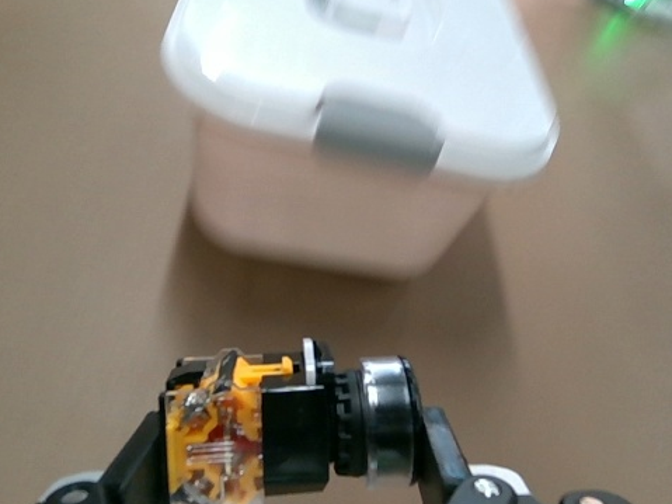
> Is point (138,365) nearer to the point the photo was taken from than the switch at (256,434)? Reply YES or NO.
NO.
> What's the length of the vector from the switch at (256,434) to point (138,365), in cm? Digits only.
21.1
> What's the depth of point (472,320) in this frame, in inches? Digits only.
16.3
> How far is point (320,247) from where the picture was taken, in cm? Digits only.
38.0
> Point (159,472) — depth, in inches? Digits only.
5.6
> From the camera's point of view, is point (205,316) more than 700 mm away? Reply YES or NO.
NO.
